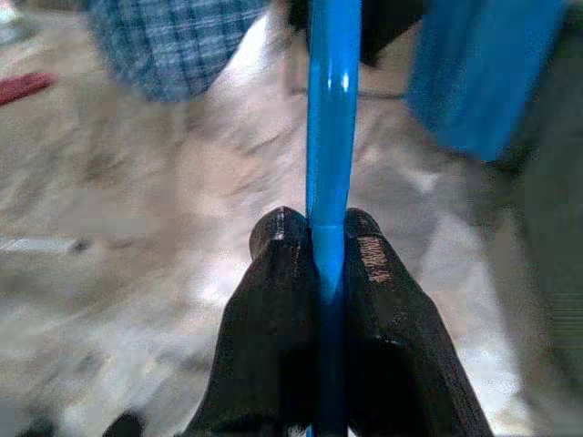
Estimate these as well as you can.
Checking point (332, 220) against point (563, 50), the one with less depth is point (332, 220).
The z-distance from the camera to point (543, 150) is 85.9 cm.
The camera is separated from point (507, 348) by 82.4 cm.
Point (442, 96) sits 93.9 cm from the camera.
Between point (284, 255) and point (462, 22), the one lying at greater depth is point (462, 22).
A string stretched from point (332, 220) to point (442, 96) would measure 99.1 cm.
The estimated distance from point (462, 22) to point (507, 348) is 75.1 cm.
